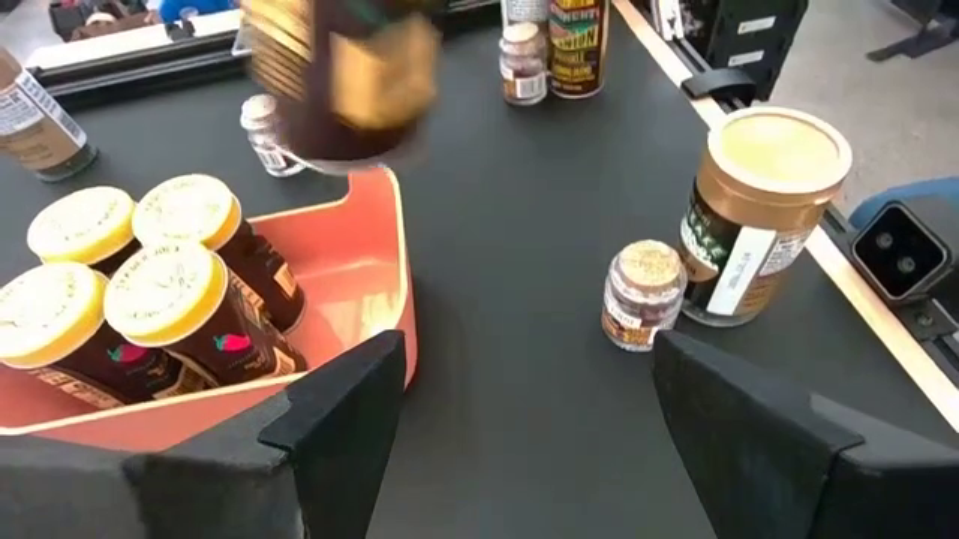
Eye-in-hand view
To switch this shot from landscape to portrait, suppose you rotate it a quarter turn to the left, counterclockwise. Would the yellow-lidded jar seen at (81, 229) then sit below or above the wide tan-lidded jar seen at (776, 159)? below
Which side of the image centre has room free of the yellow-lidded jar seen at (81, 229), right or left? right
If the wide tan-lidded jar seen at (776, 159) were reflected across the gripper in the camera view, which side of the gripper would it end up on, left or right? left
